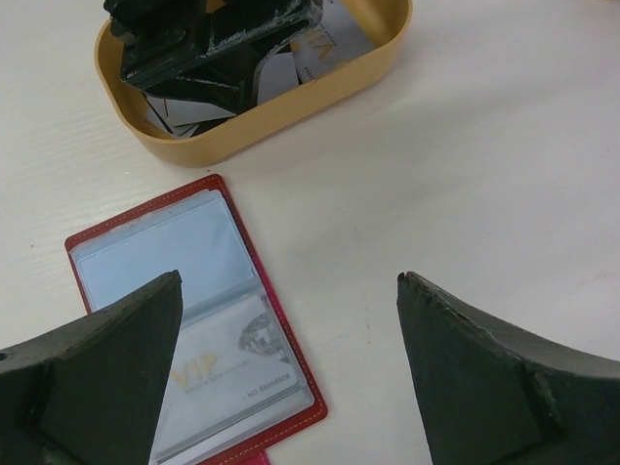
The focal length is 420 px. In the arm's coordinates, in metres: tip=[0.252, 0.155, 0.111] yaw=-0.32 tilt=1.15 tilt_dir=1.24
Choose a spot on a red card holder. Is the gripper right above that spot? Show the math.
Red card holder: at (269, 435)
Spot straight below the gripper: (284, 305)
Gap right in the image ~ -0.007 m
Gap up in the image ~ -0.070 m
Image right, in the arm's axes = (cos(yaw), sin(yaw)) = (cos(-0.32), sin(-0.32)) = (0.949, -0.315)
Image up, in the arm's axes = (-sin(yaw), cos(yaw)) = (0.315, 0.949)
Move = gap right * image right + gap up * image up = -0.007 * (0.949, -0.315) + (-0.070) * (0.315, 0.949) = (-0.029, -0.064) m
Goal = tip + move = (0.252, 0.155) + (-0.029, -0.064) = (0.223, 0.091) m
Distance to move = sqrt((-0.029)**2 + (-0.064)**2) = 0.070 m
Lined up (within 0.02 m)? 0.070 >= 0.02, so no
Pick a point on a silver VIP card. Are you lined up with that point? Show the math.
Silver VIP card: at (235, 372)
Spot straight below the gripper: (284, 305)
Gap right in the image ~ -0.028 m
Gap up in the image ~ -0.038 m
Image right, in the arm's axes = (cos(yaw), sin(yaw)) = (cos(-0.32), sin(-0.32)) = (0.949, -0.315)
Image up, in the arm's axes = (-sin(yaw), cos(yaw)) = (0.315, 0.949)
Move = gap right * image right + gap up * image up = -0.028 * (0.949, -0.315) + (-0.038) * (0.315, 0.949) = (-0.039, -0.027) m
Goal = tip + move = (0.252, 0.155) + (-0.039, -0.027) = (0.213, 0.128) m
Distance to move = sqrt((-0.039)**2 + (-0.027)**2) = 0.047 m
Lined up (within 0.02 m)? 0.047 >= 0.02, so no
